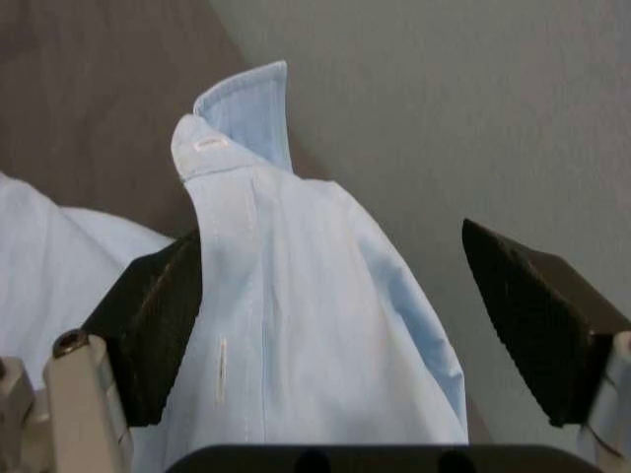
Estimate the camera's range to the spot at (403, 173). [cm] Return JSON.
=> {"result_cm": 37.0}
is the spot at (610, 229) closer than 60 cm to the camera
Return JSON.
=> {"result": true}
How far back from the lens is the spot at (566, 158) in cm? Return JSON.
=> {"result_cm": 31.0}
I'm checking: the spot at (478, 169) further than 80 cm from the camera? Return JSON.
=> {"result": false}
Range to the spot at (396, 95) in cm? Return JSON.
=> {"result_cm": 34.2}
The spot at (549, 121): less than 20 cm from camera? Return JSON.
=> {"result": false}
